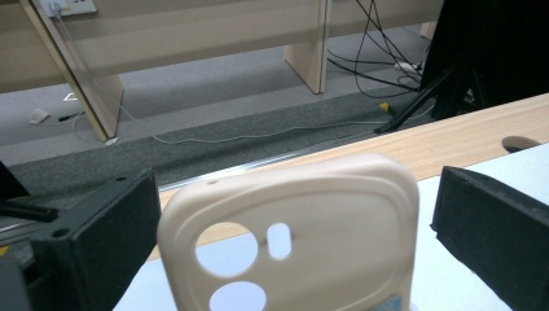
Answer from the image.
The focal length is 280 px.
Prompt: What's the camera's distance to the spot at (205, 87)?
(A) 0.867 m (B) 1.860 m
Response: B

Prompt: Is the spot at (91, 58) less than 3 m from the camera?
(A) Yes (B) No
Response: A

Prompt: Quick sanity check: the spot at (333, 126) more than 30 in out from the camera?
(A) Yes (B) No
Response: A

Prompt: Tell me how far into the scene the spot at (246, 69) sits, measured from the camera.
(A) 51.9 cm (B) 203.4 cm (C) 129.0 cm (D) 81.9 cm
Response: B

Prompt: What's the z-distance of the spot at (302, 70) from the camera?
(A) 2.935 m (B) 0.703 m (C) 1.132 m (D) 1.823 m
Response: D

